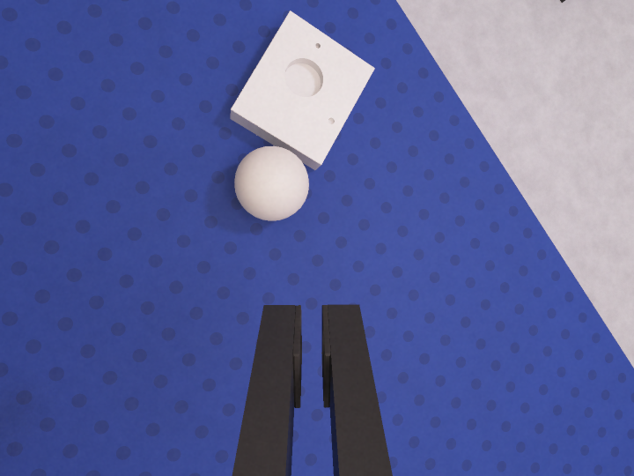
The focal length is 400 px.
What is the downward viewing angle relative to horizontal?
77°
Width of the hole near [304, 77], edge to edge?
3.7cm
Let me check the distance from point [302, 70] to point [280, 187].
13.5cm
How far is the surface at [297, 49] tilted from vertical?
90°
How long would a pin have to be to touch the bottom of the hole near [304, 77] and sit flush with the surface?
1.1cm
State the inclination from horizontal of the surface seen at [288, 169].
23°
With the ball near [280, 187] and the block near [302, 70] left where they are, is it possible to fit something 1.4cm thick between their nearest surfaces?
No
